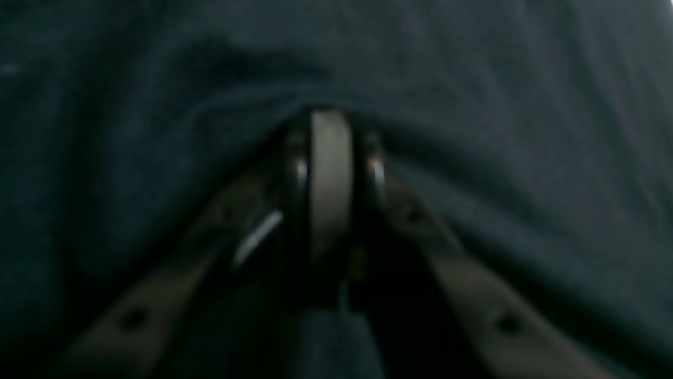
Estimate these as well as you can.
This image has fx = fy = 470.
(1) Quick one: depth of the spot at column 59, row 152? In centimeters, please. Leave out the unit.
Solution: 9.6
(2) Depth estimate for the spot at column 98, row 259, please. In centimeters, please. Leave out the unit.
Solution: 9.4
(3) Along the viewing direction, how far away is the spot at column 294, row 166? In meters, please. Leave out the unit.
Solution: 0.093
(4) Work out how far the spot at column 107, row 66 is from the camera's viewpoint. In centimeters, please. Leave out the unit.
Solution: 10.0
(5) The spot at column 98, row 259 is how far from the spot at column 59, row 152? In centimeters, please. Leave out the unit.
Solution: 2.4
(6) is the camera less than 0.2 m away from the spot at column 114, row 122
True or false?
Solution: true
